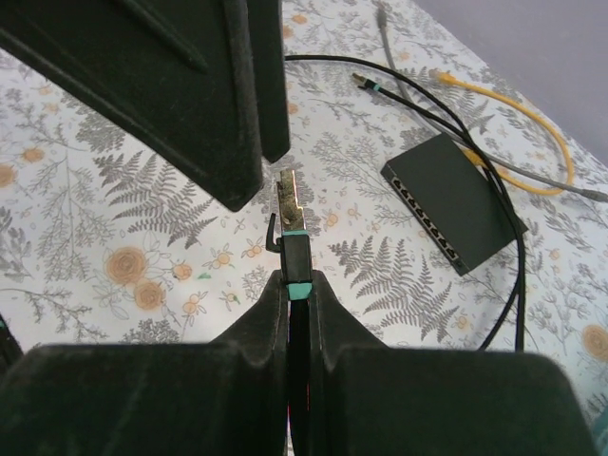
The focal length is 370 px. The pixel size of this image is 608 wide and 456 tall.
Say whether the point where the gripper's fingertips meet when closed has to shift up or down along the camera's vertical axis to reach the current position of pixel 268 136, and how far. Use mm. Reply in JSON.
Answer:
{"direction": "up", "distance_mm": 63}

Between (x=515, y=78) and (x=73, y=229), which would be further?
(x=515, y=78)

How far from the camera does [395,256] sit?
1.399 feet

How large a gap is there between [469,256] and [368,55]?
1.085 feet

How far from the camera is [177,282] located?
1.252ft

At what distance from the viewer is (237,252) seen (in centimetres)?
40.3

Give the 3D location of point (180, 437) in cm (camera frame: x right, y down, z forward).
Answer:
(-1.0, 1.6, 2.9)

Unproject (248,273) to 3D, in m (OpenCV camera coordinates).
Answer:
(-0.059, 0.043, 0.396)

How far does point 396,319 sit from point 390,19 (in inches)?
18.60

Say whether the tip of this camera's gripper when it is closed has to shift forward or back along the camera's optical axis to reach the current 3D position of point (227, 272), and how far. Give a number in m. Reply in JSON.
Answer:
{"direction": "forward", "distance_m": 0.244}

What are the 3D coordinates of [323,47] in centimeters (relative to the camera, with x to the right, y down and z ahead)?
(2.8, -26.9, 54.1)

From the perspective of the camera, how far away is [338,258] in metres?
0.416

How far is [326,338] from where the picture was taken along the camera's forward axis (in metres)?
0.081

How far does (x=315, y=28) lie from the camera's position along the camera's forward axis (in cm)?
55.6

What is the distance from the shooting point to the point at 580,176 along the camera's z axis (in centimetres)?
51.3

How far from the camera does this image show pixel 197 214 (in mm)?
414

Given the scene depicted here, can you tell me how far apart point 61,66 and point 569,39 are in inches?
24.19

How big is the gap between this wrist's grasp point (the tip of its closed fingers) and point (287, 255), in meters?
0.032

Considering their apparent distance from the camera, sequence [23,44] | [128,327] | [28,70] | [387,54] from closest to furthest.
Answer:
1. [23,44]
2. [128,327]
3. [28,70]
4. [387,54]

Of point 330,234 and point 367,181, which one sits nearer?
point 330,234

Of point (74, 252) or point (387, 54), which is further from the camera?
point (387, 54)

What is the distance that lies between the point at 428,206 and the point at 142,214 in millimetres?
322

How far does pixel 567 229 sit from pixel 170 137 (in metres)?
0.533

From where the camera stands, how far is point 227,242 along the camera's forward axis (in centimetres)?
40.6

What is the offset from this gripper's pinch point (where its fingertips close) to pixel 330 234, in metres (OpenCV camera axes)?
(0.031, -0.017, 0.277)

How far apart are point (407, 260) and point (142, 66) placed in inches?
14.97

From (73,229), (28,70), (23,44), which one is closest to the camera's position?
(23,44)
